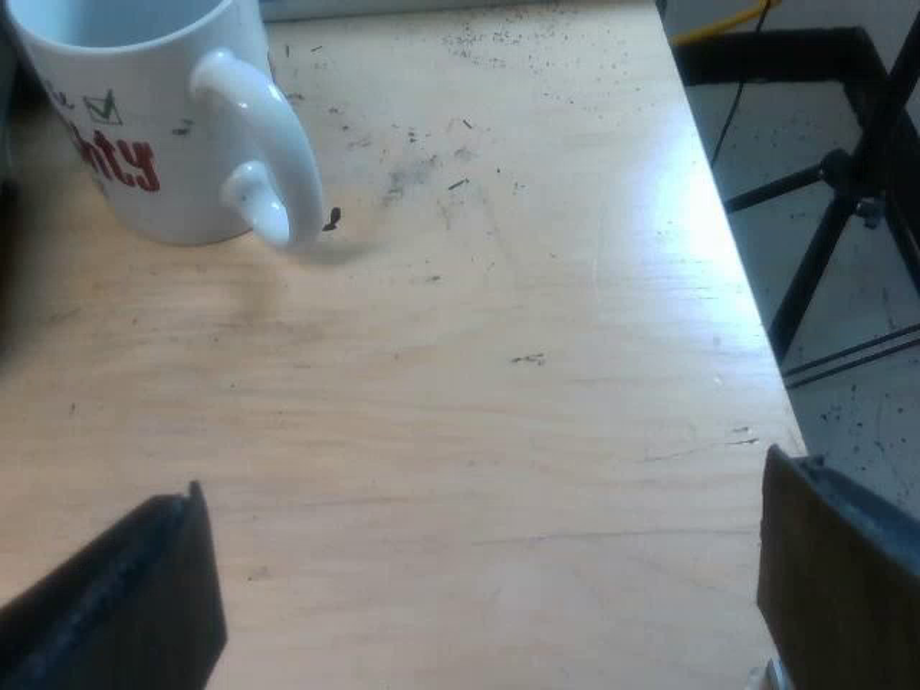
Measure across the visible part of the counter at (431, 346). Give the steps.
Physical size ≈ 28.1 cm
Endpoints: (9, 346), (766, 346)
Size in pixels = 766 - 9 = 757 px
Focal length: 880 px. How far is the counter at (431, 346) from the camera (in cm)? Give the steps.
Depth = focal length × physical size / size in pixels = 880 × 28.1 / 757 = 32.7 cm
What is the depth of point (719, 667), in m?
0.262
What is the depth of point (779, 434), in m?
0.304
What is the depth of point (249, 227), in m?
0.357
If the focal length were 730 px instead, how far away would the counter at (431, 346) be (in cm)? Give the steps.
Depth = focal length × physical size / size in pixels = 730 × 28.1 / 757 = 27.1 cm
